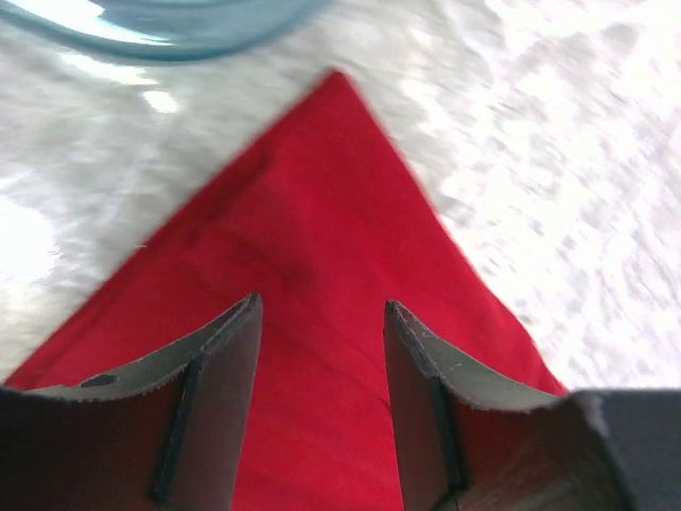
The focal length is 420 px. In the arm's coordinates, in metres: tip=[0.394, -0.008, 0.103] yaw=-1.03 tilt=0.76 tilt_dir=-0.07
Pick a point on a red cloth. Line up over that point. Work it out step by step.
Red cloth: pixel (317, 223)
Going straight down, the gripper lands at: (250, 250)
Offset right in the image ≈ 0.039 m
Offset up in the image ≈ 0.012 m
Image right, in the arm's axes = (cos(yaw), sin(yaw)) = (cos(-1.03), sin(-1.03)) = (0.515, -0.857)
Image up, in the arm's axes = (-sin(yaw), cos(yaw)) = (0.857, 0.515)
Move = offset right × image right + offset up × image up = 0.039 × (0.515, -0.857) + 0.012 × (0.857, 0.515) = (0.030, -0.027) m
Goal = tip + move = (0.394, -0.008) + (0.030, -0.027) = (0.424, -0.035) m
Length of the move = √(0.030² + (-0.027)²) = 0.040 m
Lined up to begin with (within 0.02 m)? 0.040 ≥ 0.02, so no
